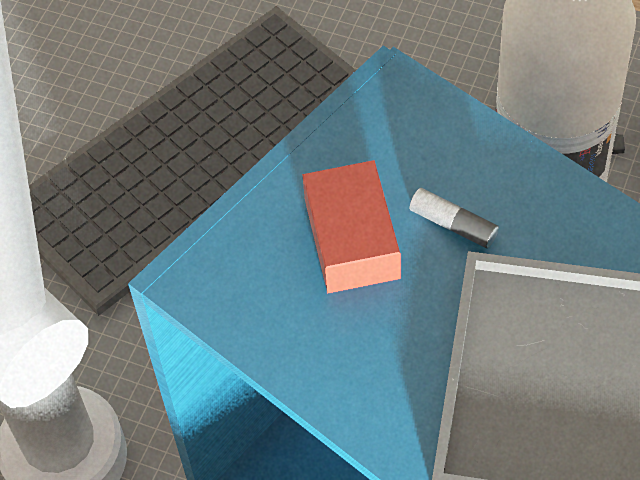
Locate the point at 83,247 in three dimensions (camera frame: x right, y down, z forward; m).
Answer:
(-0.185, 0.006, 1.214)

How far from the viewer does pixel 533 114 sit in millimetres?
1062

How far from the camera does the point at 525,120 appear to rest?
1.07m

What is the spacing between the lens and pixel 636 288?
0.84 meters

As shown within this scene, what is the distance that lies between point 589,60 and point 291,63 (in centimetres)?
35.4

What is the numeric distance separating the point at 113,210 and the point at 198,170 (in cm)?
7.5

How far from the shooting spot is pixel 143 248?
1.21 m

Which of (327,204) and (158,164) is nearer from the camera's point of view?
(327,204)

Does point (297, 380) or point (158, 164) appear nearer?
point (297, 380)

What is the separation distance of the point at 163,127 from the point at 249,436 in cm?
29.4

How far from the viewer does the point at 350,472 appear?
3.622 ft

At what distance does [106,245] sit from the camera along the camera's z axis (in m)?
1.21

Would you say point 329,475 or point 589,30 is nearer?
point 589,30

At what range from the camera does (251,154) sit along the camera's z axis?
4.114 ft

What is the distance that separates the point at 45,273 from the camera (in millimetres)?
1219

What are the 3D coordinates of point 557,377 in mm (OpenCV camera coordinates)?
(125, 72, 816)

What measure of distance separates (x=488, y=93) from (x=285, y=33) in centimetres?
18.0

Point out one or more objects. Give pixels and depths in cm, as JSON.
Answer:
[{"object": "box", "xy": [351, 226], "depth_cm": 84.4}]
